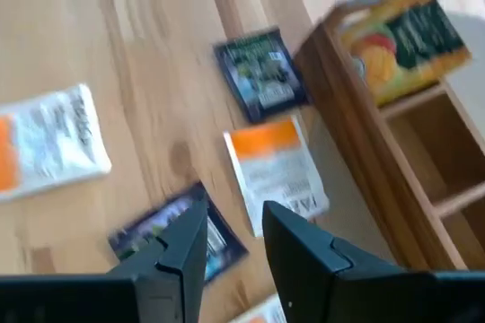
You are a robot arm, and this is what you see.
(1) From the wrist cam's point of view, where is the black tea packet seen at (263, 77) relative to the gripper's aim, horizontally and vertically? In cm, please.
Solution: 3.2 right / 3.7 up
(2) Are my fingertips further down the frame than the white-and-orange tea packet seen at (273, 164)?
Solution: yes
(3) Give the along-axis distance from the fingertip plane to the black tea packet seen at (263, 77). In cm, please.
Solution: 16.2
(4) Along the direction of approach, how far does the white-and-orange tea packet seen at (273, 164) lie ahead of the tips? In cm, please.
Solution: 12.0
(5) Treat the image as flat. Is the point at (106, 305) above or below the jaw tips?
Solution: below
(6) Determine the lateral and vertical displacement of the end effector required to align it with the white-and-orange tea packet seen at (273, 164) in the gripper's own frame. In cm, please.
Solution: 3.7 right / 2.7 down
